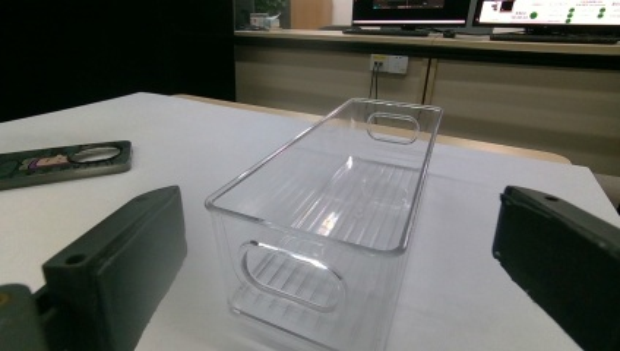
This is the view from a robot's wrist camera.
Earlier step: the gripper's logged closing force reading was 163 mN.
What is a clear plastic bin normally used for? Storing and organizing items
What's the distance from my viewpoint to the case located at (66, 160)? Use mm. 347 millimeters
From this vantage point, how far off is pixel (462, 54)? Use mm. 1035 millimeters
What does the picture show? A clear plastic bin sits on a white table between two dark gripper fingers, with a dark patterned object to the left and computer screens in the background.
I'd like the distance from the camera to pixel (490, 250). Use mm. 239 millimeters
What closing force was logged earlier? The logged closing force was 163 mN.
